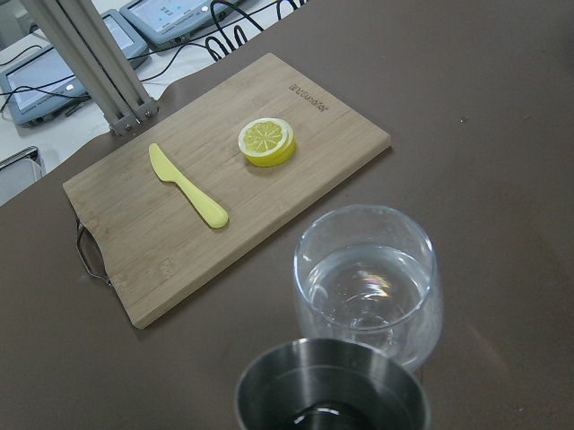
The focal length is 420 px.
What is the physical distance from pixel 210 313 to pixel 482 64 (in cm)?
43.1

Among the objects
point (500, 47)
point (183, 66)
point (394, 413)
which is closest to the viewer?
point (394, 413)

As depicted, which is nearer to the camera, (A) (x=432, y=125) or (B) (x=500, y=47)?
(A) (x=432, y=125)

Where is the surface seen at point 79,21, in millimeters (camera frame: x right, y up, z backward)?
(-229, 217, -457)

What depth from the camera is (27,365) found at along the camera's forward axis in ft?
1.35

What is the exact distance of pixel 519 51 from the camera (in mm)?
505

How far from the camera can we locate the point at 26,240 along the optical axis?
0.51 metres

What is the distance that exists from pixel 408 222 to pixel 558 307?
230 millimetres

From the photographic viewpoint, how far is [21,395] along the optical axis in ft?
1.30

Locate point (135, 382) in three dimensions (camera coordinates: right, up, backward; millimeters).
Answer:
(-138, -151, -380)

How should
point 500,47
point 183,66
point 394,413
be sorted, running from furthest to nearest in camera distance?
1. point 183,66
2. point 500,47
3. point 394,413

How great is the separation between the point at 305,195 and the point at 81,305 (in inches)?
10.33

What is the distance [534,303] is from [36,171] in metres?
0.73

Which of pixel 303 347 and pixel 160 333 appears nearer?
pixel 303 347

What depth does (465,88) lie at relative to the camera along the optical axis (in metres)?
0.49

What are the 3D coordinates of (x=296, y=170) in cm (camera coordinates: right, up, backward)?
(1.0, 5.1, -45.6)

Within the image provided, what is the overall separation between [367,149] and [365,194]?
0.05 metres

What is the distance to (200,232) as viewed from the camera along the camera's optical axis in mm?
437

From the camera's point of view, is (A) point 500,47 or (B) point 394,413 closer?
(B) point 394,413

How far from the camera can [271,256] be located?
1.384 feet

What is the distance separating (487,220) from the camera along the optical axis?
1.291ft

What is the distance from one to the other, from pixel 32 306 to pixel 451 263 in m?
0.43

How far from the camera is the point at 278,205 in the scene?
1.429 feet
